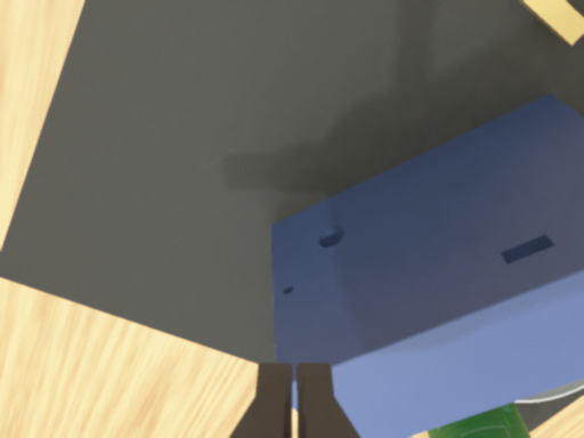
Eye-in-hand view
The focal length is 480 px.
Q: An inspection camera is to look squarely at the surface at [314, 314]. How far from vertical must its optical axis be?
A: Approx. 90 deg
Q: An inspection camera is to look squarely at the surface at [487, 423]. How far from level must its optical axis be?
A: Approx. 0 deg
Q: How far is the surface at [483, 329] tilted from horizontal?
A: Approx. 0 deg
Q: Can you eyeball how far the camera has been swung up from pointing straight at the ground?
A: Approx. 35 deg
